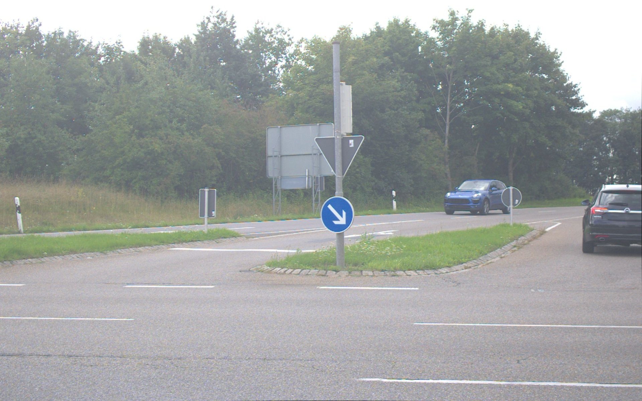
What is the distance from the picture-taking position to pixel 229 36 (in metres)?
66.8

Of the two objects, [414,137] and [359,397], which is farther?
[414,137]

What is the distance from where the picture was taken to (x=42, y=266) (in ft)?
68.3

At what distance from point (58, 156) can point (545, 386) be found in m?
49.6

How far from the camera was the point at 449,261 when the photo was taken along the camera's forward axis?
63.5 ft

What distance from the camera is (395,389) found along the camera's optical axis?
27.1 ft

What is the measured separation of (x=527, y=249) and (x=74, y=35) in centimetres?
4445

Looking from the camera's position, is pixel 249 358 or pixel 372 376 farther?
pixel 249 358

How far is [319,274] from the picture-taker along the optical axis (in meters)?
18.7

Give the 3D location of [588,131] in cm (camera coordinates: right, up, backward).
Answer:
(1732, 416, -7358)

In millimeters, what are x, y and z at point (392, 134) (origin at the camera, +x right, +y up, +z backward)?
(3998, 3350, -62097)

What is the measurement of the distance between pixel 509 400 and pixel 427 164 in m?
56.1

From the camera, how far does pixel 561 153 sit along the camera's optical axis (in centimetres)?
7693

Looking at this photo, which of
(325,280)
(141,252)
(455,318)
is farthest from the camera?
(141,252)

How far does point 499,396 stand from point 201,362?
270 cm

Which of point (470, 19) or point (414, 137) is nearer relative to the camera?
point (414, 137)

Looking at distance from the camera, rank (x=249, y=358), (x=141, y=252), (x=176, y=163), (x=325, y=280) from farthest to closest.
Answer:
(x=176, y=163) > (x=141, y=252) > (x=325, y=280) > (x=249, y=358)

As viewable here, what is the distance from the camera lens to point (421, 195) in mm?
62262

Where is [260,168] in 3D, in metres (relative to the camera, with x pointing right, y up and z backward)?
(-2.71, 1.30, -53.76)

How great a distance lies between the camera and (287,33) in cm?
7337

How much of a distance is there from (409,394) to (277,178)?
47.3 meters

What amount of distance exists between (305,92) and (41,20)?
54.4 feet

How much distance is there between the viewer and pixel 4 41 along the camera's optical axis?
65211 millimetres
